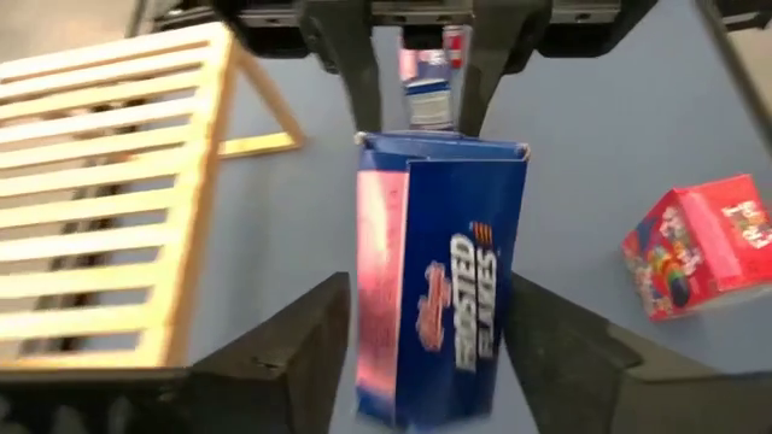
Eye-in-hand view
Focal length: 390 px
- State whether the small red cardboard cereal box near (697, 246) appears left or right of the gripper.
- Right.
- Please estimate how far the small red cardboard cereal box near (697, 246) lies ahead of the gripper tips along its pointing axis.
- 124 mm.
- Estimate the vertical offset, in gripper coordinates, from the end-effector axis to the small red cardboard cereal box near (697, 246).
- 41 mm down.
